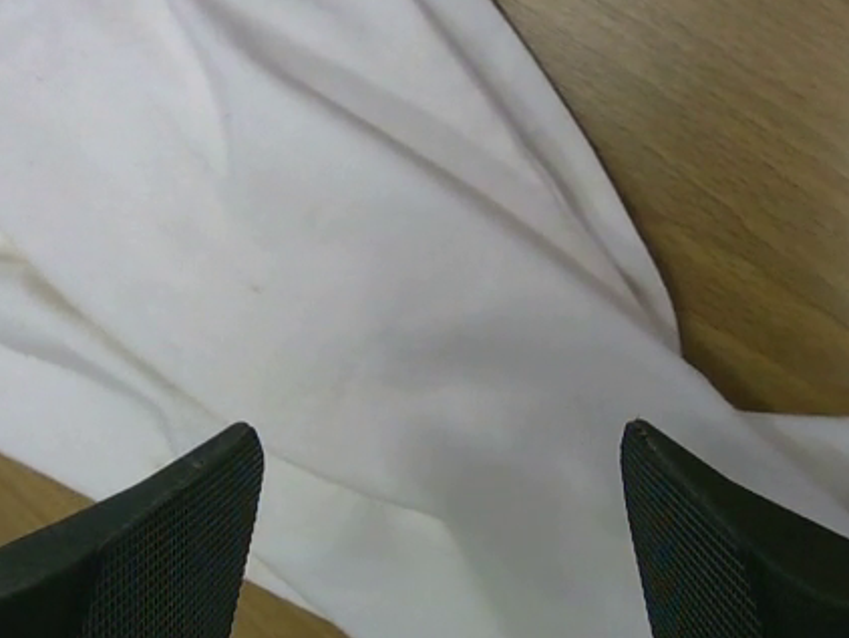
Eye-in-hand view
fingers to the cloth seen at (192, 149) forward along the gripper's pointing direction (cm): 10.1
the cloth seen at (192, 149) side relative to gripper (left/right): left
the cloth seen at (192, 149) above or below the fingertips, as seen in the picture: above
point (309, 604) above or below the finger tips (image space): below
